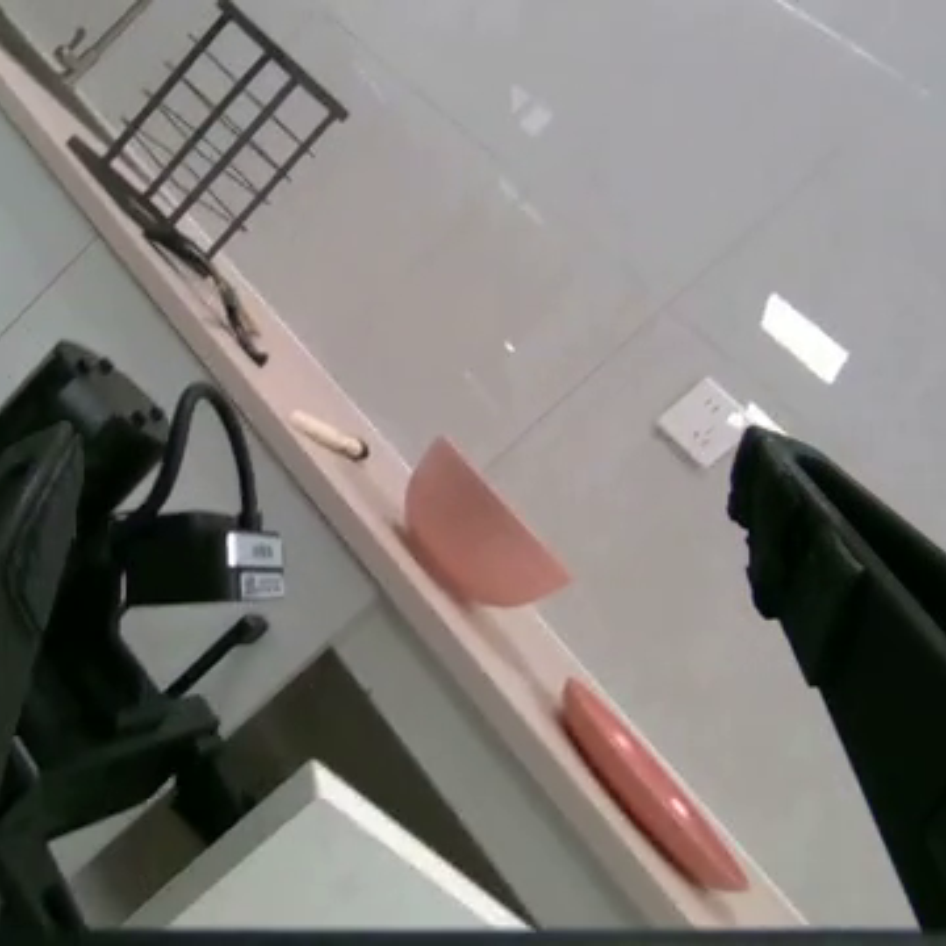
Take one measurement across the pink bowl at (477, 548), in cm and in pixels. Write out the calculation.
True size ≈ 12.2 cm
Opposite edges: (410, 475), (527, 603)
Apparent size = sqrt((527 - 410)^2 + (603 - 475)^2) = 173 px
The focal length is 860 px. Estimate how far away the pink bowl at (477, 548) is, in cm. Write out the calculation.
Depth = focal length * true size / apparent size = 860 * 12.2 / 173 = 60.6 cm
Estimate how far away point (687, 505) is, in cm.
105.3
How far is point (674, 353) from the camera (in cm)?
110.1
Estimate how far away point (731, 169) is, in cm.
112.2
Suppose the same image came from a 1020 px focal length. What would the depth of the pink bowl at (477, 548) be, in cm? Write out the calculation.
Depth = focal length * true size / apparent size = 1020 * 12.2 / 173 = 71.9 cm
